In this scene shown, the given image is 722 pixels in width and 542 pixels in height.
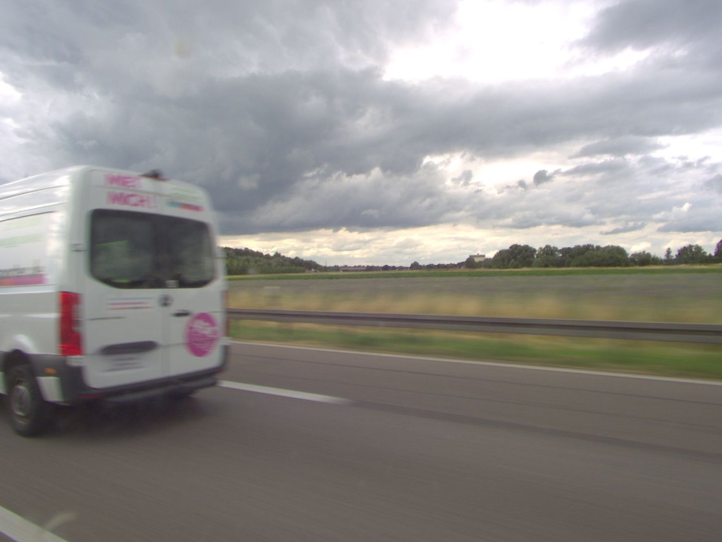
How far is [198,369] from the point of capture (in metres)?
4.36

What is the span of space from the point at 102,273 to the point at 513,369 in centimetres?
647

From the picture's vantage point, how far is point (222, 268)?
4611 millimetres

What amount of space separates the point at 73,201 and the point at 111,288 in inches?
42.5

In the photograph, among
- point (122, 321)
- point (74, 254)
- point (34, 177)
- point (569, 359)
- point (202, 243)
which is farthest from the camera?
point (569, 359)

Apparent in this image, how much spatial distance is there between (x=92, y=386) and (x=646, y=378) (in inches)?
291

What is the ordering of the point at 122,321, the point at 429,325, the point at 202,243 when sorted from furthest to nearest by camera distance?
the point at 429,325 → the point at 202,243 → the point at 122,321

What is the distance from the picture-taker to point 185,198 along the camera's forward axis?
4.41 m

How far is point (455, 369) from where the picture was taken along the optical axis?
321 inches

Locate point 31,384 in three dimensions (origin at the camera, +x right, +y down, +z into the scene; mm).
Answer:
(-3246, 1074, 4789)

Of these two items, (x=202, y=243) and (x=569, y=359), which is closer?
(x=202, y=243)

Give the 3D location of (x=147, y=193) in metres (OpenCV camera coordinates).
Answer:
(-1.81, -0.63, 4.13)

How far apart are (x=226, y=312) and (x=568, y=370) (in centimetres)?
598

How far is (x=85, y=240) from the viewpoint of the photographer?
14.3 feet

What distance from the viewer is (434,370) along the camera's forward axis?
26.4ft

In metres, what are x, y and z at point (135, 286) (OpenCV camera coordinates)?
(-1.83, 0.12, 3.96)

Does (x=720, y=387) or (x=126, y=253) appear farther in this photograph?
(x=720, y=387)

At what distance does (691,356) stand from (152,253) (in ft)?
32.8

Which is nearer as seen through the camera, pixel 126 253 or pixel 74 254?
pixel 126 253

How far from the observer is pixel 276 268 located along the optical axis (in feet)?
17.4

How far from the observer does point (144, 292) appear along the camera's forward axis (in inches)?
157

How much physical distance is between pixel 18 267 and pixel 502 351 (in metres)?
7.92

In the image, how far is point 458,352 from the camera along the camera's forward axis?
969 cm
